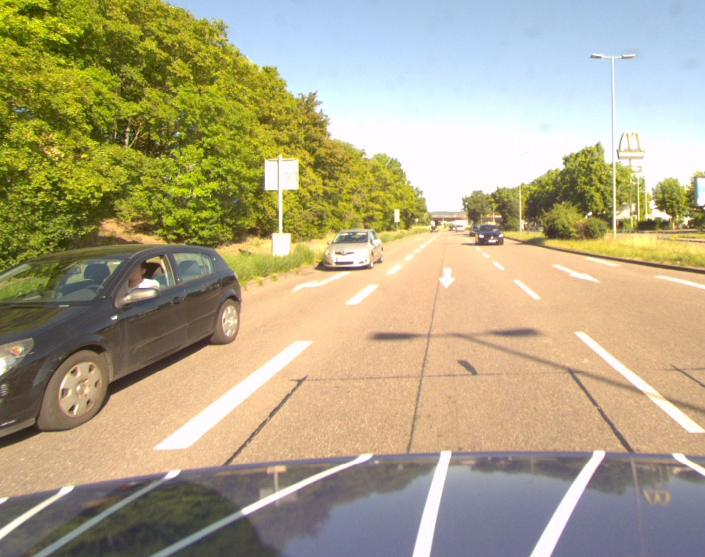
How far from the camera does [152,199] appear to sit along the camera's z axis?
19160 millimetres

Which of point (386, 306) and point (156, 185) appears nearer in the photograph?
point (386, 306)

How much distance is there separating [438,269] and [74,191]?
10732 mm

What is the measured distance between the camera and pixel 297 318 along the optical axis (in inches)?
363

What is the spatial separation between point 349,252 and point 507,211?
153 feet

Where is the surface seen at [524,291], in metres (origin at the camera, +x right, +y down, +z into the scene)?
(4.17, 0.34, 10.48)

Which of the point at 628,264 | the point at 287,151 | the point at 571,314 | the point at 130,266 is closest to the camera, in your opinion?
the point at 130,266

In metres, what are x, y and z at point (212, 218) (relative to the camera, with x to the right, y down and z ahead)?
(-5.70, -2.62, 20.73)

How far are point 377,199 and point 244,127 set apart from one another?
44.2 metres

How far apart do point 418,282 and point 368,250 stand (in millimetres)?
4042

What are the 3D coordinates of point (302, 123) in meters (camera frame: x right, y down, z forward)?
(-3.35, -11.15, 32.91)

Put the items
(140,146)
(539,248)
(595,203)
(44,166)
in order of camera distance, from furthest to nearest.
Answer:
(595,203)
(539,248)
(140,146)
(44,166)

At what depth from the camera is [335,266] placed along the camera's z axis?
665 inches

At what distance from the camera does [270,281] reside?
14.6m

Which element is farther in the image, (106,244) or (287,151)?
(287,151)

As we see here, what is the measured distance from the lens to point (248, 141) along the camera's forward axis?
69.6ft

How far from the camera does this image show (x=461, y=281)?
12989 mm

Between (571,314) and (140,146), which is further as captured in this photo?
(140,146)

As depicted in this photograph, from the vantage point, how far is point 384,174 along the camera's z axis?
6396cm

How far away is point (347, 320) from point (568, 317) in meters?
3.98

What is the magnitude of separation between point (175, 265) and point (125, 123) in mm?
18360

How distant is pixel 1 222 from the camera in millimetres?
11533

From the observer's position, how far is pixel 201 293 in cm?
634
